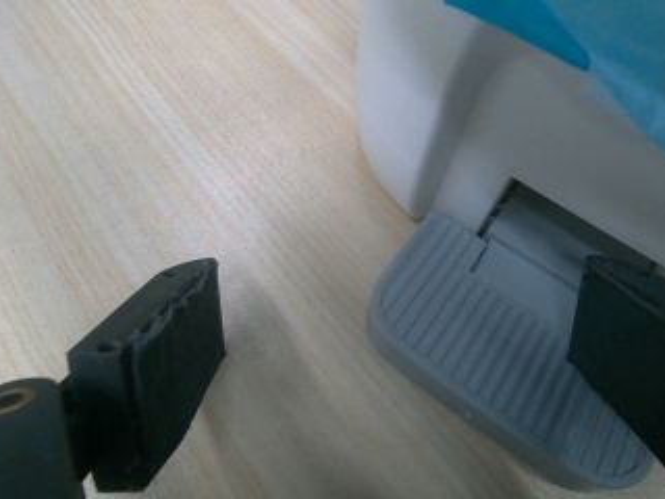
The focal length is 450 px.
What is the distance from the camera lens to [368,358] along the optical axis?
0.364ft

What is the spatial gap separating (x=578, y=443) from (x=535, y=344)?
2.3 centimetres

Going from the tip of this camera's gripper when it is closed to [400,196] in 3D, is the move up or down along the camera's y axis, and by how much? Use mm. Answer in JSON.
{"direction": "up", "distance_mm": 21}

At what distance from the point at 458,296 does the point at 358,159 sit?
0.06m

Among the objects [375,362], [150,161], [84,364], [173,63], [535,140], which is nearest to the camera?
[84,364]

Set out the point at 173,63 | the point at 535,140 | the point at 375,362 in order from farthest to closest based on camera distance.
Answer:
1. the point at 173,63
2. the point at 375,362
3. the point at 535,140

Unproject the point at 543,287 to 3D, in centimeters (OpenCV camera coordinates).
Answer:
(5.5, 1.0, 11.5)

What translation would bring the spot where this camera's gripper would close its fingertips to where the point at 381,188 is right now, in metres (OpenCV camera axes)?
(0.001, -0.025, 0.026)

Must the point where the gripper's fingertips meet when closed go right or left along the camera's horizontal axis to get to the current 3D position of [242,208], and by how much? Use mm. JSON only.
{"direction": "left", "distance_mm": 40}

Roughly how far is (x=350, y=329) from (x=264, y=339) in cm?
2.1

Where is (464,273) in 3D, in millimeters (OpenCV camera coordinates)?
(34, 6, 114)

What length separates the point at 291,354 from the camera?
0.11 metres

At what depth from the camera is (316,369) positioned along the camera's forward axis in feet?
0.36

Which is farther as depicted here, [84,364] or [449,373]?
[449,373]

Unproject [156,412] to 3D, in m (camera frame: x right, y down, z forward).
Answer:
(-0.025, 0.023, 0.064)

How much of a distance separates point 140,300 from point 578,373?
94 millimetres

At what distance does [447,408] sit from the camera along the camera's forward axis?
106 millimetres

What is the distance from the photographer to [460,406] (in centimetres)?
10.1

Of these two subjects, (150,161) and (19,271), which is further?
(150,161)

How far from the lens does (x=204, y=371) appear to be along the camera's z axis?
83 mm

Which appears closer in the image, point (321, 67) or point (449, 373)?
point (449, 373)

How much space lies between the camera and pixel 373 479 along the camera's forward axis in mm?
97

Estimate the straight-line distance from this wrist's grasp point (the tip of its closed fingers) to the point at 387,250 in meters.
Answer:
0.02

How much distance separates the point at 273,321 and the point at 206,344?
32 millimetres

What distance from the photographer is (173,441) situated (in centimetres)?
7.0

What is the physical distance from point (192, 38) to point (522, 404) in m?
0.16

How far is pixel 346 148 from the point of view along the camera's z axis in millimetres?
145
